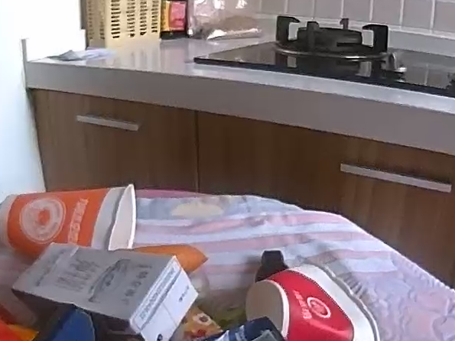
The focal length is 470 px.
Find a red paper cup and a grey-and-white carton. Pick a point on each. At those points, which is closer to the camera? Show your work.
Red paper cup: at (313, 308), depth ≈ 31.2 cm
Grey-and-white carton: at (111, 290), depth ≈ 26.9 cm
Comparison: 26.9 < 31.2
Closer: grey-and-white carton
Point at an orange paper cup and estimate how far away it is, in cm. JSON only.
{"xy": [69, 219], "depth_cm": 36.4}
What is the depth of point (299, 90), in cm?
58.3
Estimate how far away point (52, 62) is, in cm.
76.2
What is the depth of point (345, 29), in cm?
88.0
